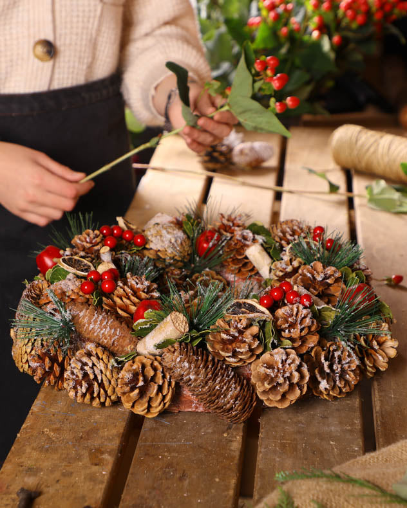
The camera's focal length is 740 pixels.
[request] Teleop here, how wide is the snow-dusted pine cone at (279, 377) so I can set the jaws, in metres? Number only.
[reply] 0.054
[request] Estimate the distance from the camera to the christmas wreath at (201, 313). Measure in metres. Number only.
[reply] 0.695
[request] need width of the frosted pine cone at (145, 386)
Measure in metres. Number only.
[reply] 0.051
[request] How much is the width of the elongated pine cone at (210, 382), in metres? Number only.
[reply] 0.040
[request] Roughly how long would you say the christmas wreath at (201, 313) is, in metres? Number only.
[reply] 0.356
[request] What's the 3D distance the christmas wreath at (201, 313) to the elongated pine cone at (210, 382), in metres? Number only.
[reply] 0.069
[request] Which sits closer to the camera, the pine needle sprig at (325, 255) or the snow-dusted pine cone at (279, 377), in this frame?
[reply] snow-dusted pine cone
